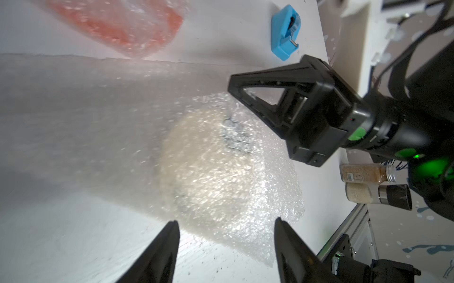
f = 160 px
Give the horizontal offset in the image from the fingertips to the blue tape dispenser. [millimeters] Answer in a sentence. It comes to 133 millimeters to the right.
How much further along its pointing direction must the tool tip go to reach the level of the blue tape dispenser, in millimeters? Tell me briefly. 359 millimeters forward.
